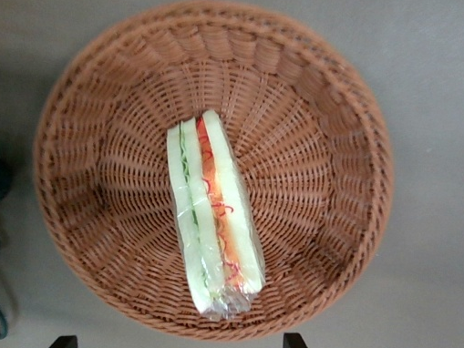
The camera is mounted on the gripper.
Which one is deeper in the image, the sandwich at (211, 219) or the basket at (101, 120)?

the basket

